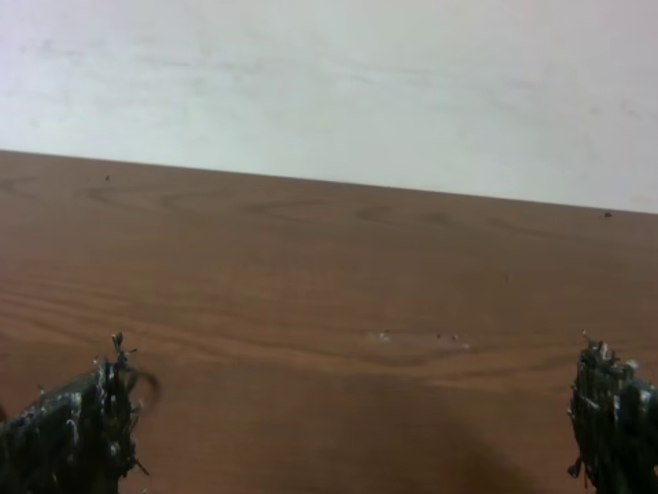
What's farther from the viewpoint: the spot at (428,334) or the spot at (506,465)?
spot at (428,334)
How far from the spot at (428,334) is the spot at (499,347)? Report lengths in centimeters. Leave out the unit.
5.7
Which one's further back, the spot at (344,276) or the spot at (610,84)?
spot at (610,84)
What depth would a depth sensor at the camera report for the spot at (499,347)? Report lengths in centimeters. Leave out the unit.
35.0
